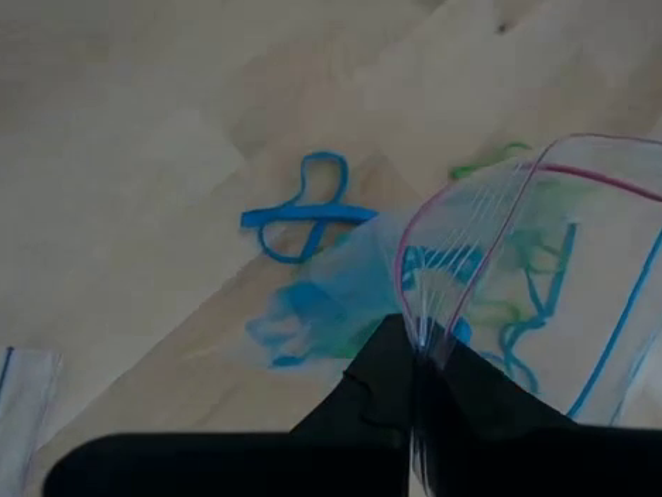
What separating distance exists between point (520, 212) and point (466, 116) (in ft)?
0.241

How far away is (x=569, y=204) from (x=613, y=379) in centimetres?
12.9

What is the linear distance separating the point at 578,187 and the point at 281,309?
228mm

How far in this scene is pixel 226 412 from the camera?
0.809 ft

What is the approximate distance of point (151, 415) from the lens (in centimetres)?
23.8

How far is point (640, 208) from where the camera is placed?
1.090 feet

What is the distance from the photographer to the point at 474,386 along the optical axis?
6.6 centimetres

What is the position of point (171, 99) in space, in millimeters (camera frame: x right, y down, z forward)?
(-86, -80, 254)

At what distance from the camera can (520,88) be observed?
31.2cm

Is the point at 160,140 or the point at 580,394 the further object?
the point at 580,394

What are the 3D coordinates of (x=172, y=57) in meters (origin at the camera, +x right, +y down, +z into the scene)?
(-0.086, -0.104, 0.256)

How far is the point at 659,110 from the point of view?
1.132ft

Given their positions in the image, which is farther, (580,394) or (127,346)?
(580,394)

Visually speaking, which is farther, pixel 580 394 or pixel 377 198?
pixel 580 394

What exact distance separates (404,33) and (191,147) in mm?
154

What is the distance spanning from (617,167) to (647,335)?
5.03 inches

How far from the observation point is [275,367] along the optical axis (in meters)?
0.255

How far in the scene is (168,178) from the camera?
250 mm

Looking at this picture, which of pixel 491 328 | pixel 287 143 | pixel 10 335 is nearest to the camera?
pixel 10 335

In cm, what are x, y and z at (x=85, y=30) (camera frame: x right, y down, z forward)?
(-12.7, -11.3, 24.6)

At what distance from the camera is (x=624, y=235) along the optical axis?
1.069 feet

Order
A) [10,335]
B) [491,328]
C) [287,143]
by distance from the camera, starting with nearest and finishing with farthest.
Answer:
[10,335]
[287,143]
[491,328]

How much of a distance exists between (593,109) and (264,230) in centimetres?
26.0
